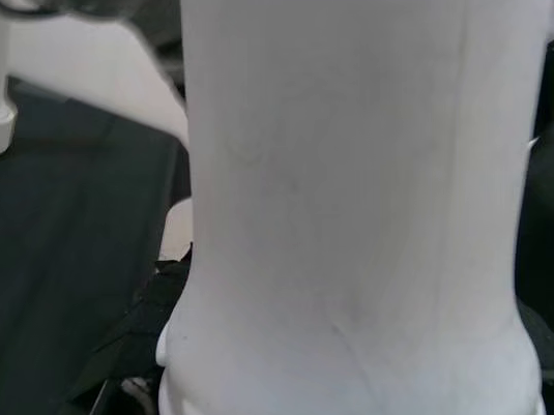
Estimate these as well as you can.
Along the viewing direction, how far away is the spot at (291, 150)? roughly 0.056 m
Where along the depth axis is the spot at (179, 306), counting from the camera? roughly 0.068 m
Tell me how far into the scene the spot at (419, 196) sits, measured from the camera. roughly 0.057 m
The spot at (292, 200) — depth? roughly 0.058 m
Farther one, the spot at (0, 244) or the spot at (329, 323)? the spot at (0, 244)
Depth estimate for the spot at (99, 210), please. roughly 0.395 m
